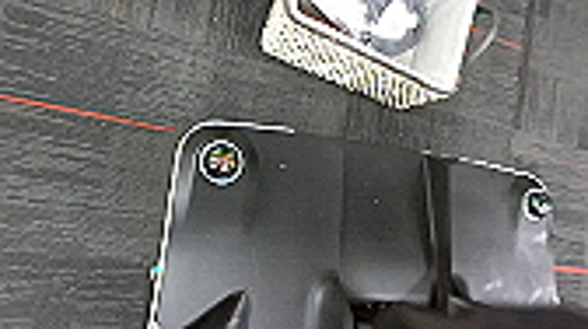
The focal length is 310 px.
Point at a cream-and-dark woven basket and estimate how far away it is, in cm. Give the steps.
Position in the image: (404, 82)
Edge pixels: (271, 54), (460, 54)
Apparent size = 460 - 271 = 189 px
Physical size: about 39.4 cm
Depth = focal length * physical size / apparent size = 310 * 39.4 / 189 = 64.6 cm
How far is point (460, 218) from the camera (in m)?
0.510
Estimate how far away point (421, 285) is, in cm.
49.5
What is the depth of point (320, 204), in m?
0.440
